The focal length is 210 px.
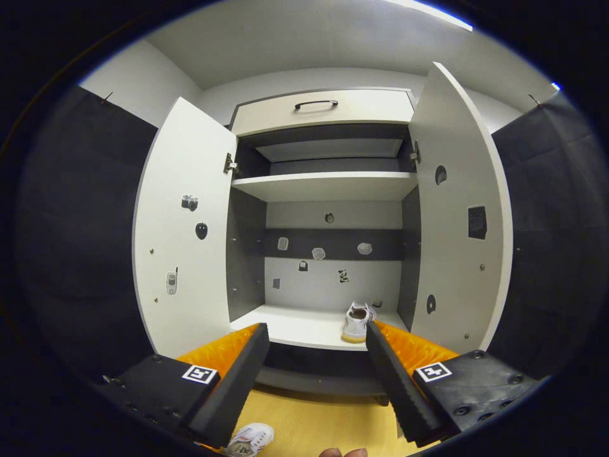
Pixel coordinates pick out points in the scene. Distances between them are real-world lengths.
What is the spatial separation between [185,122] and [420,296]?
0.613 meters

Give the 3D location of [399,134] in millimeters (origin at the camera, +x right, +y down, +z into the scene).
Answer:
(250, -290, 448)

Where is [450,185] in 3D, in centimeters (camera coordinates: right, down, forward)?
(21.7, -7.6, 24.2)

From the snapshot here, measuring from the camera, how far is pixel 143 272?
0.796ft

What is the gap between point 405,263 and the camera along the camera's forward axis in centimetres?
58.5

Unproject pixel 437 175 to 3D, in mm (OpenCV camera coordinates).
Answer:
(228, -106, 286)

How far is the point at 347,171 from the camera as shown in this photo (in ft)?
2.304

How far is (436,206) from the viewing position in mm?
300

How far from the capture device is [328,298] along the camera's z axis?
2.257 ft

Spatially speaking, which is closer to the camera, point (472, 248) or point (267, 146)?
point (472, 248)

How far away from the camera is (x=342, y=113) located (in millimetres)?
424

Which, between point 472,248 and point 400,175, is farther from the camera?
point 400,175

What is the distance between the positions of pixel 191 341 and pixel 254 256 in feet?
1.272

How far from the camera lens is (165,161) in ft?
0.904

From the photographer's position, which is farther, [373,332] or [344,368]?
[344,368]

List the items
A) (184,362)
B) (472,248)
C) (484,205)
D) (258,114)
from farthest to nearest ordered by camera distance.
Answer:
(258,114)
(472,248)
(484,205)
(184,362)

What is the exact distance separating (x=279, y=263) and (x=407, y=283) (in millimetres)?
456

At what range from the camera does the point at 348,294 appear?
2.209ft

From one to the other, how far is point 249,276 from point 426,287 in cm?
51.6

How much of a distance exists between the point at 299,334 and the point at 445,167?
0.535 m

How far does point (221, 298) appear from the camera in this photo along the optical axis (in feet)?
1.459

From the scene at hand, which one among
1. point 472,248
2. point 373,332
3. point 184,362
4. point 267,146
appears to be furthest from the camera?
point 267,146

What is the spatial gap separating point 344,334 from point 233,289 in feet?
1.078
